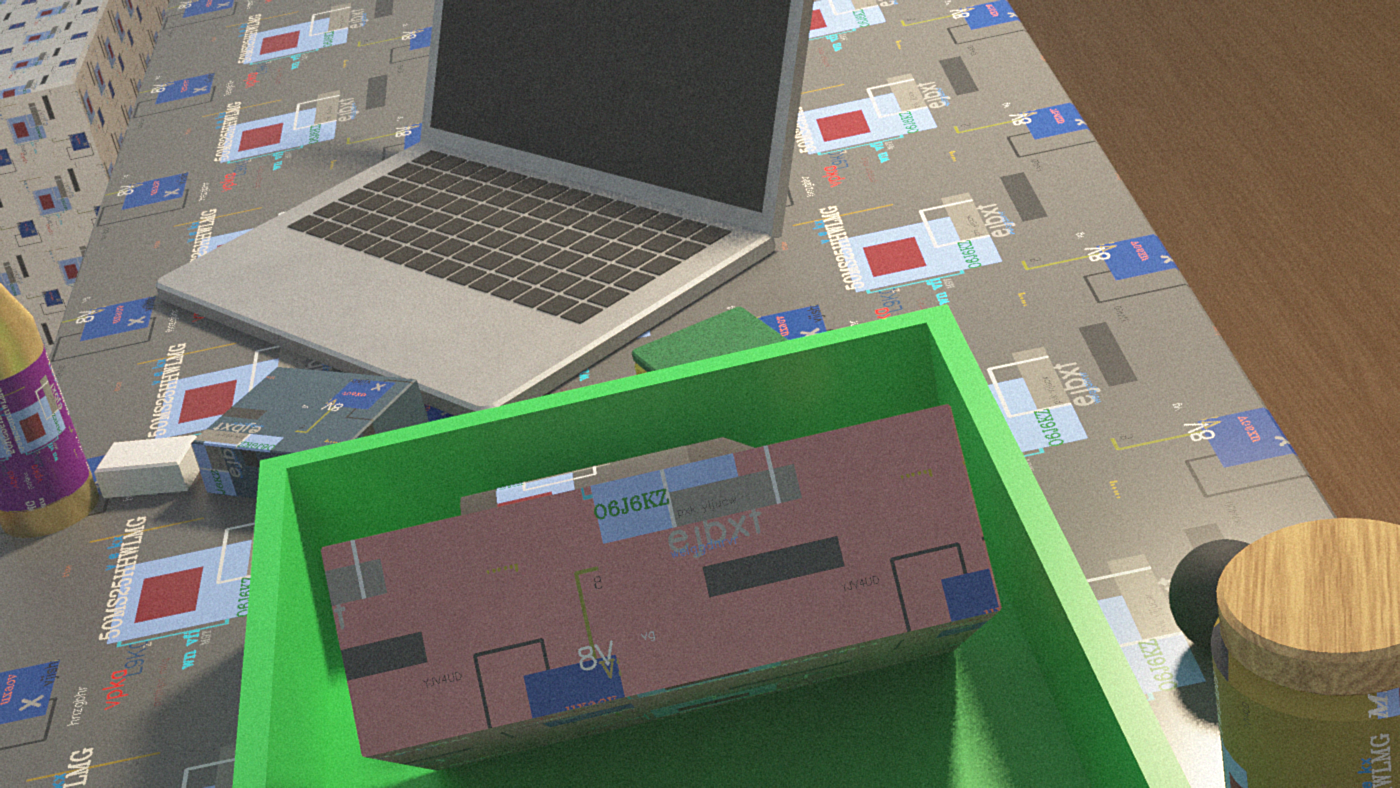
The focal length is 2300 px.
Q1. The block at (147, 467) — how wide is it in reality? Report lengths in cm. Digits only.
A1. 2.8

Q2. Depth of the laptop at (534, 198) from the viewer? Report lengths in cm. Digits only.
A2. 132.0

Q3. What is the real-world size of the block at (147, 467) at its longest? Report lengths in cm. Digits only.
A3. 5.0

